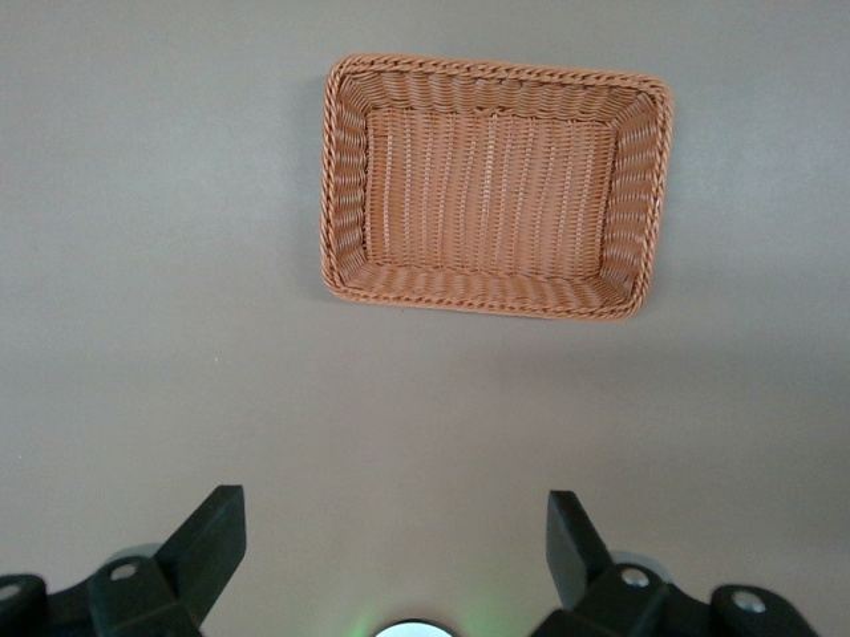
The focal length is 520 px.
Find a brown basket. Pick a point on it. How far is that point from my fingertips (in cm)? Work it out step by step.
Where the fingertips would meet: pixel (396, 518), depth: about 16.4 cm
Brown basket: pixel (492, 186), depth: about 57.4 cm
Ahead = object depth - fingertip depth = 57.4 - 16.4 = 41.0 cm
Right of the fingertips: about 8.0 cm
Down from the fingertips: about -21.6 cm
Straight-line distance = sqrt(ahead^2 + right^2 + down^2) = sqrt(41.0^2 + 8.0^2 + (-21.6)^2) = 47.0 cm
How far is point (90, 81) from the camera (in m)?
0.567
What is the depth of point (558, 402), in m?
0.628
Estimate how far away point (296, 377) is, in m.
0.630
